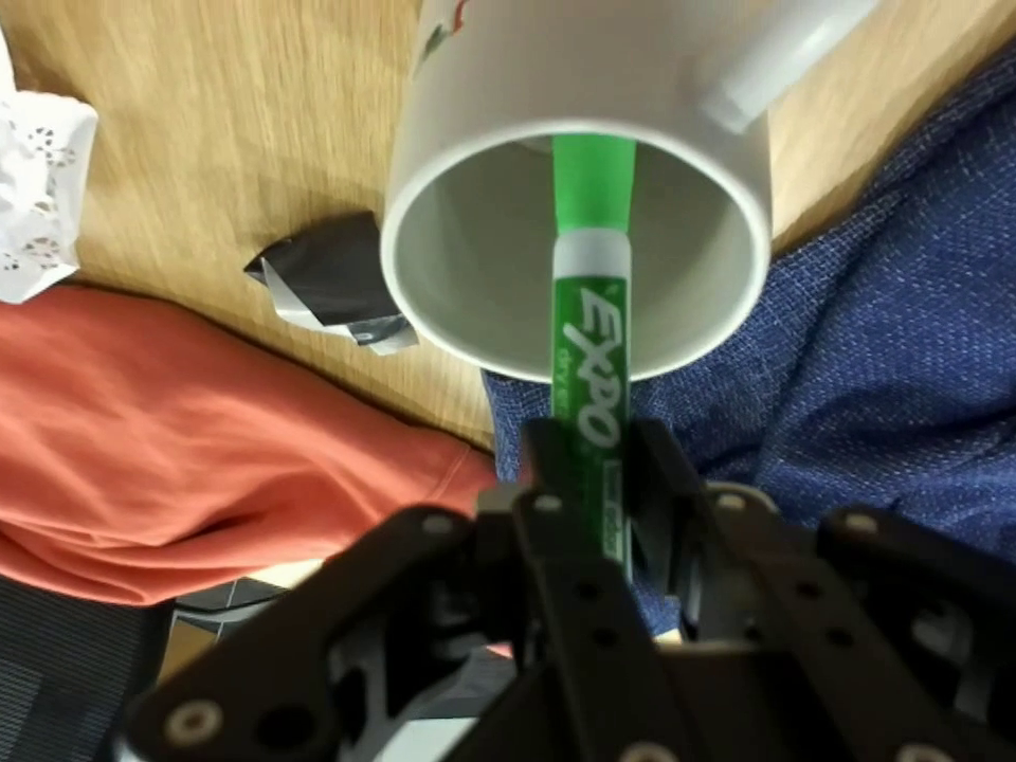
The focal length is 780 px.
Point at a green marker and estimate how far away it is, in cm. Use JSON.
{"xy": [593, 157], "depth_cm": 16.6}
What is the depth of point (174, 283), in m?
0.37
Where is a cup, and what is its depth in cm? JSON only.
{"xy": [663, 72], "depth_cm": 15.1}
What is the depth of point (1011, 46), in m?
0.23
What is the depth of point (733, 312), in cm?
18.5
